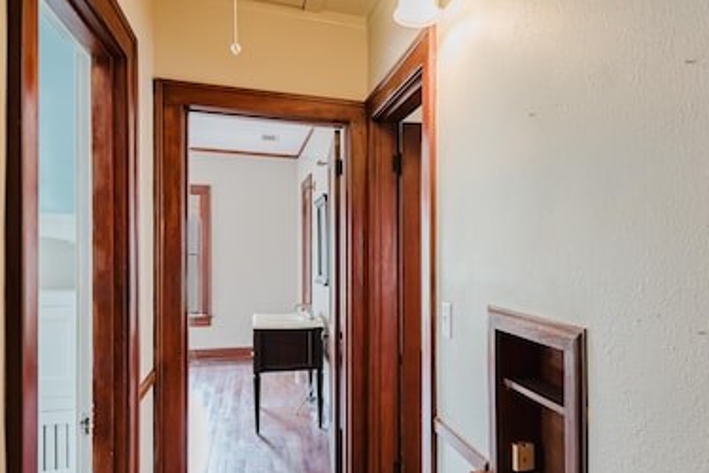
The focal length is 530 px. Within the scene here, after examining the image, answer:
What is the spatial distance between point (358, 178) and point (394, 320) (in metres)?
0.75

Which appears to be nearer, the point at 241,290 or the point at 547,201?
the point at 547,201

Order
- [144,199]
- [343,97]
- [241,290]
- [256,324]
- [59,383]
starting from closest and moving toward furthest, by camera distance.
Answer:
[59,383], [144,199], [343,97], [256,324], [241,290]

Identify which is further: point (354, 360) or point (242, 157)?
point (242, 157)

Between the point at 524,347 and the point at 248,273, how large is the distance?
6.58 meters

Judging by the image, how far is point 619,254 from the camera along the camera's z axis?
33.8 inches

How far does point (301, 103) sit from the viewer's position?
9.13ft

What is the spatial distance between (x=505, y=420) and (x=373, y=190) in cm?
165

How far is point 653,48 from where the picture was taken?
0.81 m

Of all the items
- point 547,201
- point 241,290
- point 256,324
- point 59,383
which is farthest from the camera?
point 241,290

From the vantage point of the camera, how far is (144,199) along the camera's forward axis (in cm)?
239

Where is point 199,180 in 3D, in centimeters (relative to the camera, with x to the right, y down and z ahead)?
(-205, -71, 750)

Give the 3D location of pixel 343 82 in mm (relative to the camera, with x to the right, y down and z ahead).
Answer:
(-42, -780, 2856)

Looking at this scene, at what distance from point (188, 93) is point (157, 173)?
41 cm

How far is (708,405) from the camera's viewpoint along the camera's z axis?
0.65 m

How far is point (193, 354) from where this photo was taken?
24.0 ft

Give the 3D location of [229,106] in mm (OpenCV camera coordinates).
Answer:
(-583, -606, 2700)

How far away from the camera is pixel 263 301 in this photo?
24.9ft

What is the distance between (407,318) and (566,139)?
1.78 m

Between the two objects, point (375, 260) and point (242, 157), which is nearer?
point (375, 260)

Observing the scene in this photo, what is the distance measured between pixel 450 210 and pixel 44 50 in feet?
5.82

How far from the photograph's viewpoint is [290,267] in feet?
25.2

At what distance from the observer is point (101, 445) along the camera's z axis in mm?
1890
